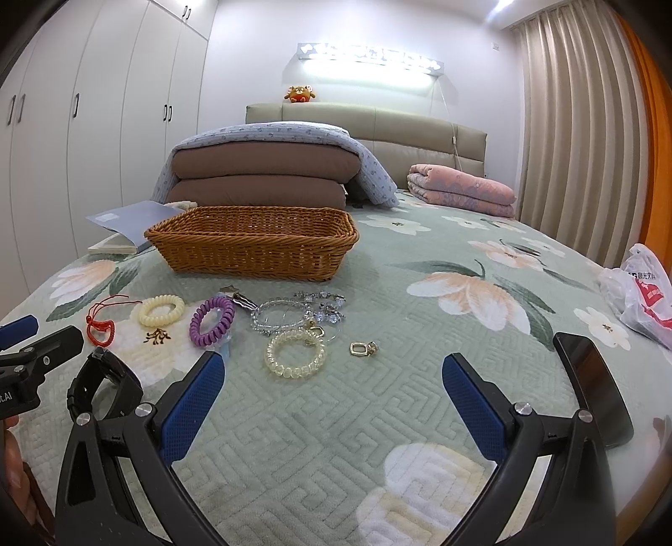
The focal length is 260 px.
> Between the surface at (x=555, y=269) and the surface at (x=303, y=422), which is further from where the shot was taken?
surface at (x=555, y=269)
> Between the surface at (x=503, y=349) and the surface at (x=190, y=428), which is further from where the shot was taken?
surface at (x=503, y=349)
> Between the surface at (x=488, y=333) and the surface at (x=398, y=189), which is further from where the shot was taken?
surface at (x=398, y=189)
